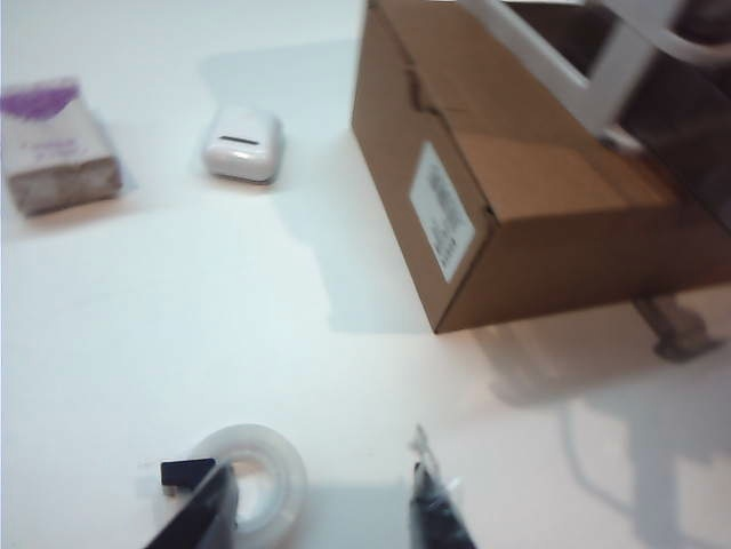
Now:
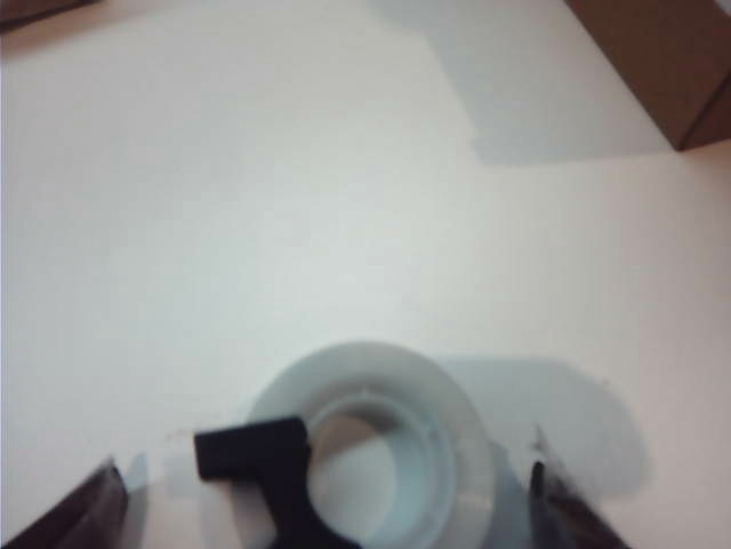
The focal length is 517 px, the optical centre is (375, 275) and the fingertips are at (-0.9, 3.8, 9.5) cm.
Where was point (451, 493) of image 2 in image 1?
[280, 501]
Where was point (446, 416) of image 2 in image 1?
[286, 465]
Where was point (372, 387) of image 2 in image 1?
[251, 447]
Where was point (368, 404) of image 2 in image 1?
[249, 456]
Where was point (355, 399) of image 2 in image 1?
[242, 453]
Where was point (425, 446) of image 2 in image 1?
[272, 479]
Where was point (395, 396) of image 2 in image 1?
[262, 453]
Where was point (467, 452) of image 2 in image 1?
[292, 482]
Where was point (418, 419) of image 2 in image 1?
[271, 465]
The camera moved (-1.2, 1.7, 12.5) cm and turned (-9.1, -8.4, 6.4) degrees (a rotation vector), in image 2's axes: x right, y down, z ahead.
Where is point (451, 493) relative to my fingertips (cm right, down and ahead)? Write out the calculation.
Same point in image 1: (280, 501)
Lens distortion: small
Corrected for the turn = (280, 501) rotated by (9.1, 8.4, -6.4) degrees = (379, 411)
Parallax in y = 411 - 493 = -82 px
Pixels from centre = 411 - 275 = 136 px
Depth = (focal length * move down - pixels from centre * move ahead) / parallax = (517 * 1.7 - 136 * 12.5) / (-82) = (878.9 - 1700) / (-82) = -821.1 / (-82) = 10.0 cm
Right of the camera = (x - centre x) * depth / focal length = (451 - 375) * 10.0 / 517 = 1.5 cm
Down from the camera = (y - centre y) * depth / focal length = (493 - 275) * 10.0 / 517 = 4.2 cm
Offset = (right, down, depth) - fingertips = (1.5, 4.2, 10.0) - (-0.9, 3.8, 9.5) = (2.4, 0.4, 0.5) cm
Is that point where the fingertips would close? maybe
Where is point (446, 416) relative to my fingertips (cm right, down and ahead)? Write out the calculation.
Same point in image 1: (286, 465)
Lens distortion: small
Corrected for the turn = (286, 465) rotated by (9.1, 8.4, -6.4) degrees = (381, 379)
Parallax in x = 381 - 446 = -65 px
Pixels from centre = 381 - 375 = 6 px
Depth = (focal length * move right - pixels from centre * move ahead) / parallax = (517 * (-1.2) - 6 * 12.5) / (-65) = (-620.4 - 75) / (-65) = -695.4 / (-65) = 10.7 cm
Right of the camera = (x - centre x) * depth / focal length = (446 - 375) * 10.7 / 517 = 1.5 cm
Down from the camera = (y - centre y) * depth / focal length = (416 - 275) * 10.7 / 517 = 2.9 cm
Offset = (right, down, depth) - fingertips = (1.5, 2.9, 10.7) - (-0.9, 3.8, 9.5) = (2.4, -0.9, 1.2) cm
Is that point where the fingertips would close? no
